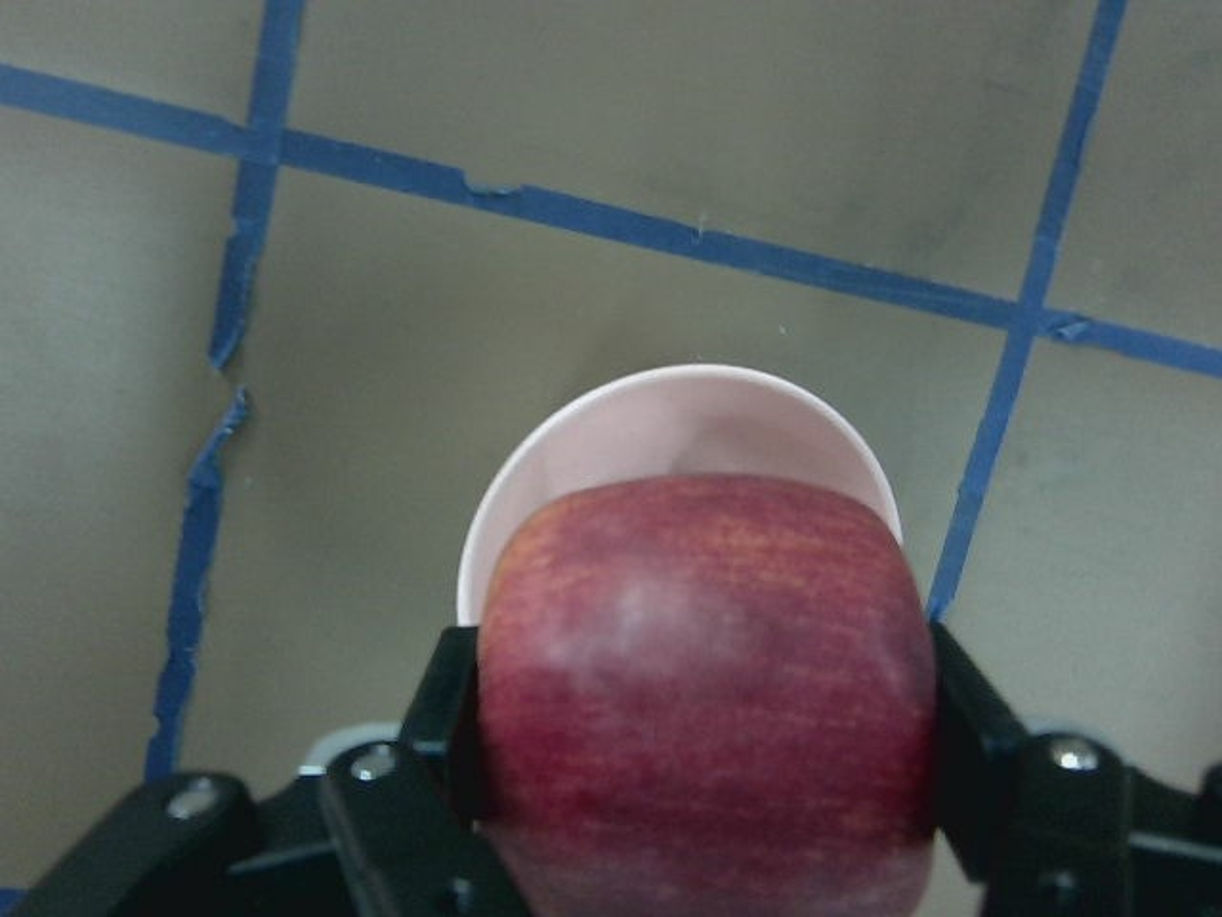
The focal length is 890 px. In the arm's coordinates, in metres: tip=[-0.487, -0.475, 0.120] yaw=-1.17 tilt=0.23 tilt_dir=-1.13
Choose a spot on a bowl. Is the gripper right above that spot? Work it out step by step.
Bowl: at (571, 461)
Where the gripper would land: (690, 671)
Offset right in the image: about -0.007 m
Offset up in the image: about 0.020 m
Image right, in the arm's axes = (cos(yaw), sin(yaw)) = (cos(-1.17), sin(-1.17)) = (0.390, -0.921)
Image up, in the arm's axes = (-sin(yaw), cos(yaw)) = (0.921, 0.390)
Move = offset right * image right + offset up * image up = -0.007 * (0.390, -0.921) + 0.020 * (0.921, 0.390) = (0.016, 0.014) m
Goal = tip + move = (-0.487, -0.475) + (0.016, 0.014) = (-0.471, -0.461) m
Length of the move = sqrt(0.016^2 + 0.014^2) = 0.021 m
Lined up (within 0.02 m)? 0.021 >= 0.02, so no
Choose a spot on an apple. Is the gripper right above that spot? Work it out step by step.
Apple: at (707, 658)
Where the gripper would land: (690, 671)
Offset right in the image: about -0.005 m
Offset up in the image: about 0.015 m
Image right, in the arm's axes = (cos(yaw), sin(yaw)) = (cos(-1.17), sin(-1.17)) = (0.390, -0.921)
Image up, in the arm's axes = (-sin(yaw), cos(yaw)) = (0.921, 0.390)
Move = offset right * image right + offset up * image up = -0.005 * (0.390, -0.921) + 0.015 * (0.921, 0.390) = (0.012, 0.010) m
Goal = tip + move = (-0.487, -0.475) + (0.012, 0.010) = (-0.475, -0.465) m
Length of the move = sqrt(0.012^2 + 0.010^2) = 0.016 m
Lined up (within 0.02 m)? 0.016 < 0.02, so yes
